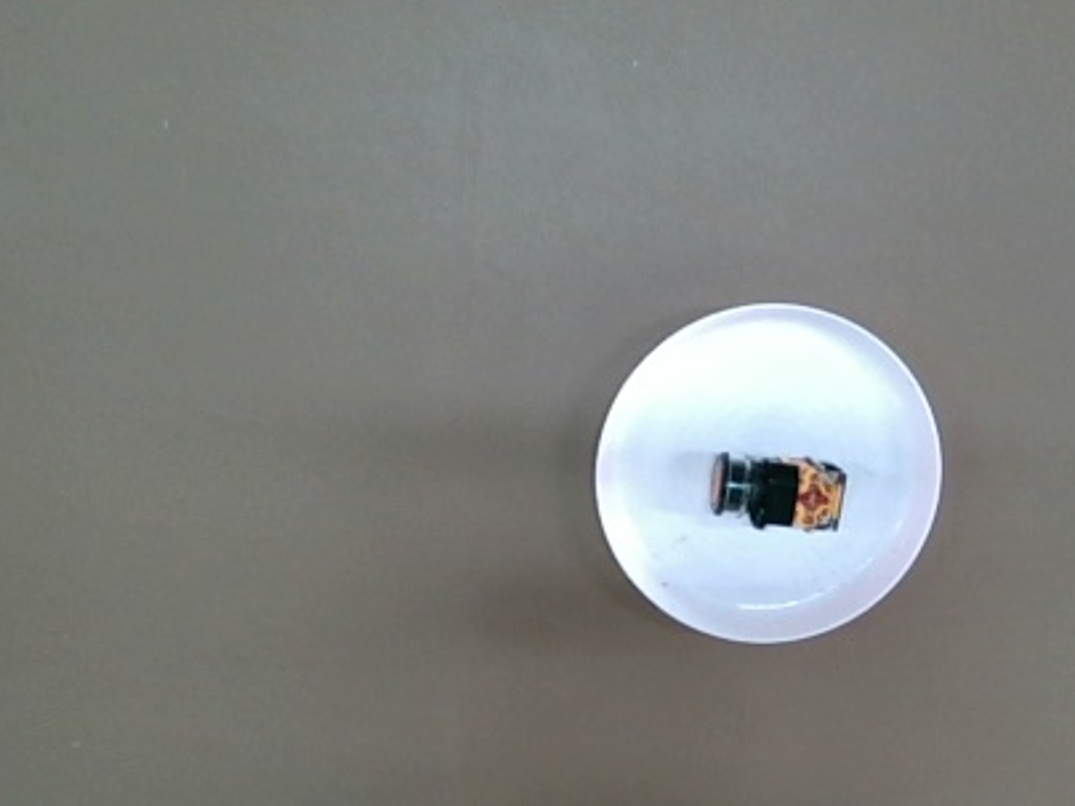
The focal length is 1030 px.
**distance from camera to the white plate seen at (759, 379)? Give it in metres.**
0.557 metres

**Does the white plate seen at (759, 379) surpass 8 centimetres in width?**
Yes

